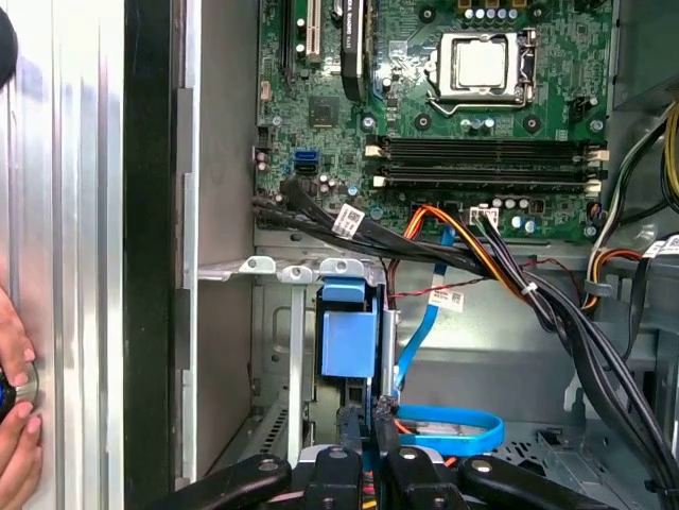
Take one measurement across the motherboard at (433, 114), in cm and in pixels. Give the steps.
Real span ≈ 24.3 cm
Edge pixels: (257, 108), (605, 121)
Span in pixels = √((605 - 257)² + (121 - 108)²) = 348 px
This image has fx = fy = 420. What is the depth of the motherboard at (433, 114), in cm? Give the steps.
Depth = focal length × real span / span in pixels = 420 × 24.3 / 348 = 29.3 cm
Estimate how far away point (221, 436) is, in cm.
25.1
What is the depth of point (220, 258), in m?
0.243
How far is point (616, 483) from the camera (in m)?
0.257
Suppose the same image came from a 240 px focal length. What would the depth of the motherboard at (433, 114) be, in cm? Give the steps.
Depth = focal length × real span / span in pixels = 240 × 24.3 / 348 = 16.8 cm
